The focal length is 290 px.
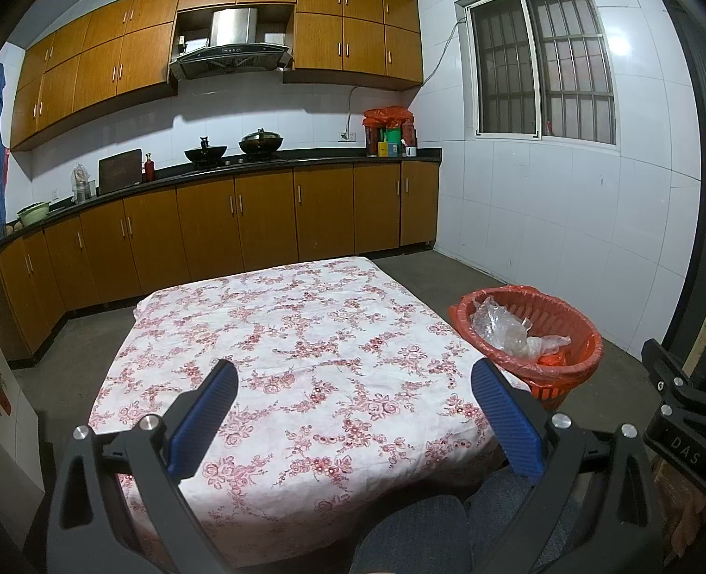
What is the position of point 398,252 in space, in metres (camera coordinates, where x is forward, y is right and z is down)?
(2.322, 0.375, -0.287)

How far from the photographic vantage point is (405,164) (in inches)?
76.85

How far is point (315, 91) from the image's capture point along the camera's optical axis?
6.426ft

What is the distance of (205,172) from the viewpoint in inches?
57.09

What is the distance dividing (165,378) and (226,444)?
174 millimetres

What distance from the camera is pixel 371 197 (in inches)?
76.92

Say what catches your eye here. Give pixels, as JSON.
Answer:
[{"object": "denim-clad knee", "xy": [418, 538]}]

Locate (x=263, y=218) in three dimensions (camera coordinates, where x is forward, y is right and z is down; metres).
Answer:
(1.708, -0.571, -0.434)

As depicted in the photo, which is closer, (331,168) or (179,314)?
(179,314)

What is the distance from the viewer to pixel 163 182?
134.5cm

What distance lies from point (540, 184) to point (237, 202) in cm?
182.5

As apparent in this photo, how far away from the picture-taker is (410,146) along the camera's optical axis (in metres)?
2.180

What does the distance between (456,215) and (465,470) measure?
2.062 meters

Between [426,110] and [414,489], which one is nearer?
[414,489]

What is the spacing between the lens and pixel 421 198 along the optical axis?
6.959 feet

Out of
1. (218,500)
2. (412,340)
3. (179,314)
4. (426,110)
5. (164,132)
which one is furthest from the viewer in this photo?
(426,110)

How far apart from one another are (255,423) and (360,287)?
1.092 ft

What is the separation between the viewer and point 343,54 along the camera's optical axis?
1593mm
